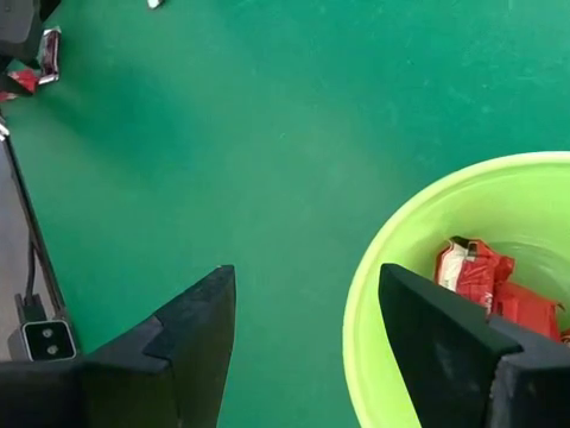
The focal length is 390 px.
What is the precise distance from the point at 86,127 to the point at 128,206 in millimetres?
132

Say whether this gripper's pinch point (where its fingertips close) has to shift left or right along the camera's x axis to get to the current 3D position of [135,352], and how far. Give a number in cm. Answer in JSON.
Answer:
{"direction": "left", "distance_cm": 3.1}

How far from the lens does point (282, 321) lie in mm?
297

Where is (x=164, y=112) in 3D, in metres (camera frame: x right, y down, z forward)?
(-0.125, -0.105, 0.396)

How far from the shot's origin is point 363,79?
310mm

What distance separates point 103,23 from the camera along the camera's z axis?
0.47 metres

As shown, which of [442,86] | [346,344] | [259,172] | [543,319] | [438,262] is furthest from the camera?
[259,172]

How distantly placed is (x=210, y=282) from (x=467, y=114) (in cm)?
24.8

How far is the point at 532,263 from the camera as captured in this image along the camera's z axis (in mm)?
232

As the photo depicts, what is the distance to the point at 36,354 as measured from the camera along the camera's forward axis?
344 millimetres

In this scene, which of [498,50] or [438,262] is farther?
[498,50]

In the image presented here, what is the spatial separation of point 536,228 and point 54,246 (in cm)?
45.2

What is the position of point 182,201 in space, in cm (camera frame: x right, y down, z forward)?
(-9.7, -1.2, 36.1)

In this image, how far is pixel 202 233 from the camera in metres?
0.34

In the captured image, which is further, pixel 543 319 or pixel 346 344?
pixel 543 319

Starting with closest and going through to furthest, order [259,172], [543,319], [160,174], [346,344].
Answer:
[346,344], [543,319], [259,172], [160,174]

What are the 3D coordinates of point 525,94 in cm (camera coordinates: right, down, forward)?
(16.1, -8.0, 25.9)

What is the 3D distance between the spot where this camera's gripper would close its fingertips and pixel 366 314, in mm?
71

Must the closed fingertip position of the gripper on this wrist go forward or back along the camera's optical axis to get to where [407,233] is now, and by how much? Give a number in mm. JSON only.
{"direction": "forward", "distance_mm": 65}

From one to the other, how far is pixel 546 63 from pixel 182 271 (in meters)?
0.32

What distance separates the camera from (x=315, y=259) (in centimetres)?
29.5

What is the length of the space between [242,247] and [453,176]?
7.88 inches

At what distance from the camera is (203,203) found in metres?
0.35

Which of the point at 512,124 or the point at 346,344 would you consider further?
the point at 512,124

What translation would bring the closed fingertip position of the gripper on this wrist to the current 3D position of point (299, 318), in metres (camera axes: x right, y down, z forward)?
(0.003, 0.060, 0.182)

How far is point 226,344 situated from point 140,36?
44.6cm

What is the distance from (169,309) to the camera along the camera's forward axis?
74mm
